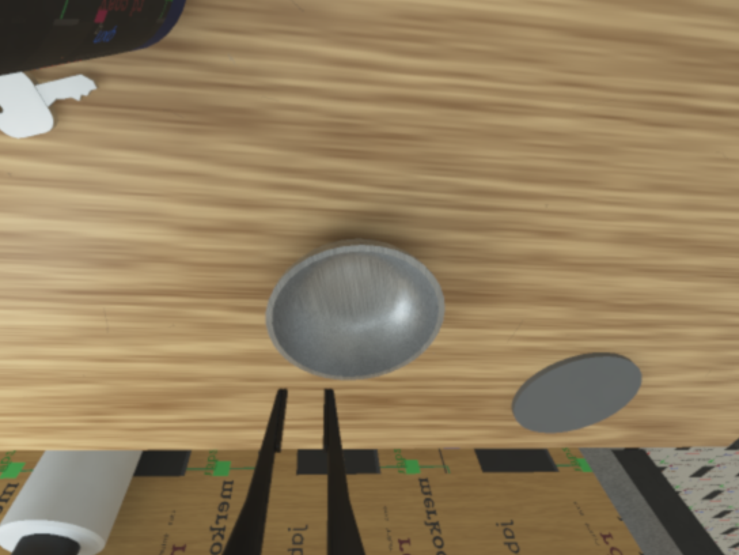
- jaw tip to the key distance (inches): 6.1
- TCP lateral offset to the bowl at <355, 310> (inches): 1.0 to the right
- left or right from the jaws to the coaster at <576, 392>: right
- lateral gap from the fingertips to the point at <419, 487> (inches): 4.7 to the right
